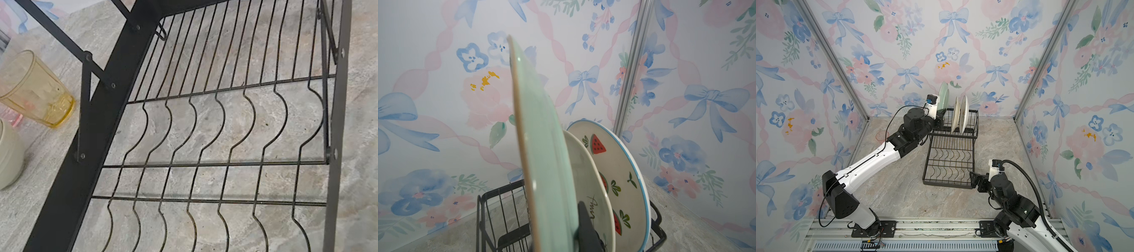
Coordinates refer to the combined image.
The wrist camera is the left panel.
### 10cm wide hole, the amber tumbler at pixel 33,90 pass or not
Yes

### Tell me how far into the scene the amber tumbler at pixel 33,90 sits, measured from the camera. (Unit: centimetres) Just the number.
48.0

